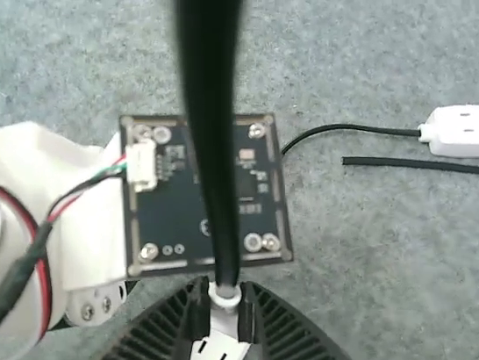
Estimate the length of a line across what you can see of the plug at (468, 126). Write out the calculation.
Actual size ≈ 3.3 cm
Edges: (468, 104), (468, 157)
Size in the image = 157 - 104 = 53 px
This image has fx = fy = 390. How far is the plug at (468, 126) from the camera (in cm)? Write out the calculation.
Depth = focal length · actual size / size in the image = 390 · 3.3 / 53 = 24.3 cm
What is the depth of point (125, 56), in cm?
27.5
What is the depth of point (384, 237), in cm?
24.1
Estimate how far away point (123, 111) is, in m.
0.262
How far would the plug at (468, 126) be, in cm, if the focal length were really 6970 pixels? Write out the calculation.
Depth = focal length · actual size / size in the image = 6970 · 3.3 / 53 = 434.0 cm
